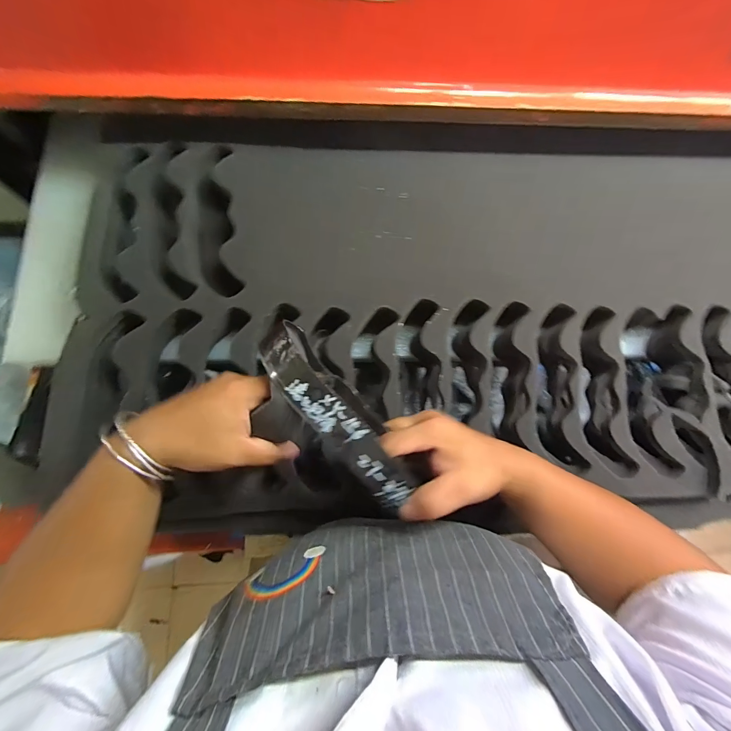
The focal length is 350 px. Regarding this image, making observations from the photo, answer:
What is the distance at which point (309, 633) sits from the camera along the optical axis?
0.21 metres

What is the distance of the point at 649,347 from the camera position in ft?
1.68

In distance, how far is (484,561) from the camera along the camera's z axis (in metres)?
0.24

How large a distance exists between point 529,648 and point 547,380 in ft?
1.26

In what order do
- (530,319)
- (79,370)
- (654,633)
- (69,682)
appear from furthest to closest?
(530,319) > (79,370) > (654,633) > (69,682)

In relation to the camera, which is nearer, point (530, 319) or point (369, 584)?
point (369, 584)

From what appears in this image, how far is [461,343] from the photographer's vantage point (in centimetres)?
48.2

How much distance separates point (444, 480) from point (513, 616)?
8.9 centimetres

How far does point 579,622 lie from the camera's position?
7.97 inches

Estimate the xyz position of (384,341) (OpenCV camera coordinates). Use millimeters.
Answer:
(23, -29, 426)

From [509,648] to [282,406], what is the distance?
20.4 centimetres

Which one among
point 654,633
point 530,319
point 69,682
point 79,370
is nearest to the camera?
point 69,682

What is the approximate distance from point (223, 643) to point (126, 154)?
0.55m

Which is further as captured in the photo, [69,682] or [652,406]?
[652,406]

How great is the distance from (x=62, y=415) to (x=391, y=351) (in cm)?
37.0

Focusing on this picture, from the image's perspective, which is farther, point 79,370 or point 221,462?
point 79,370

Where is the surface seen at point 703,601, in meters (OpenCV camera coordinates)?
(0.233, 0.162, 0.239)

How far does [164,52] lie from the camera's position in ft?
1.67

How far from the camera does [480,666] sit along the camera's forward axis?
0.595 feet

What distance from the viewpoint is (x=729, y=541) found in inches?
58.51

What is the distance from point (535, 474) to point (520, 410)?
6.11 inches

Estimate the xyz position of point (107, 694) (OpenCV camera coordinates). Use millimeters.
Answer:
(-163, 208, 219)

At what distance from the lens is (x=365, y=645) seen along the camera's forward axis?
0.19 metres
